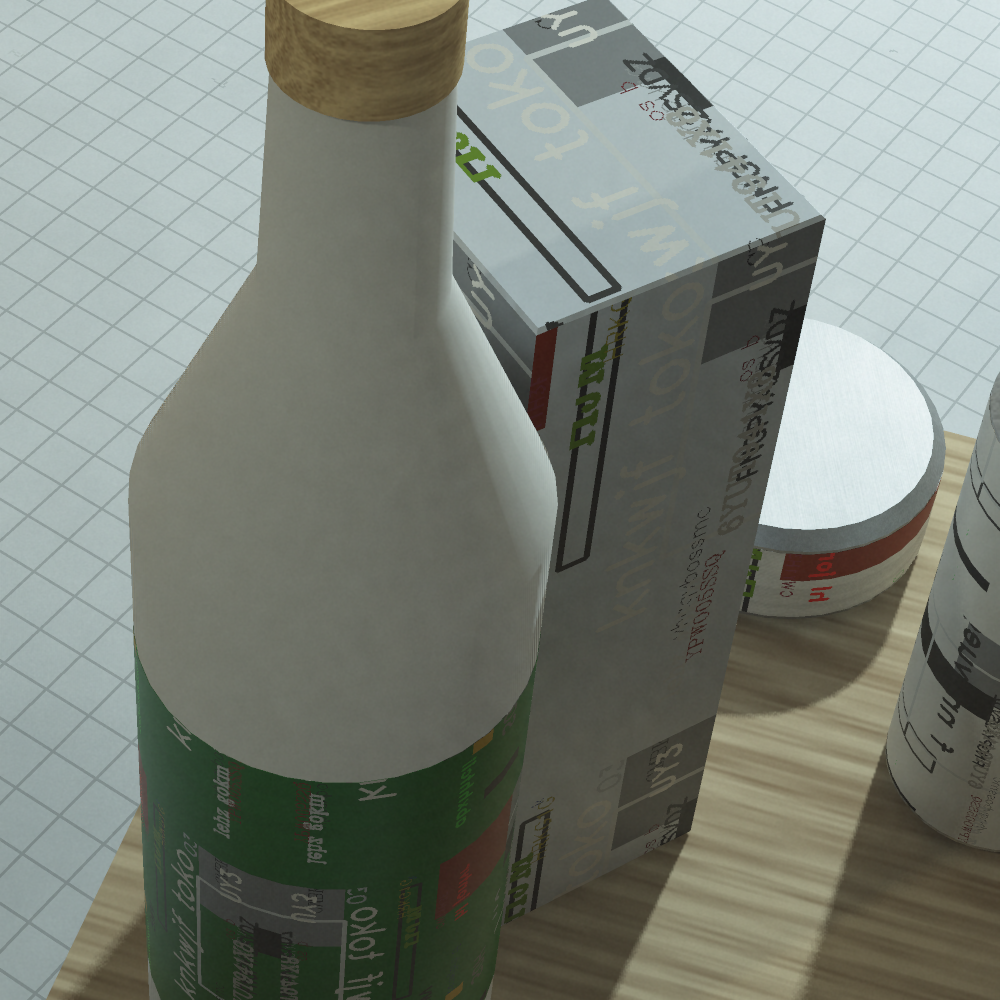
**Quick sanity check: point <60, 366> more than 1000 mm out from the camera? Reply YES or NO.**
NO

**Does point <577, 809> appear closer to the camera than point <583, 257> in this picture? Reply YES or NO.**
NO

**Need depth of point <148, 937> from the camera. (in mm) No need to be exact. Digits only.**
574

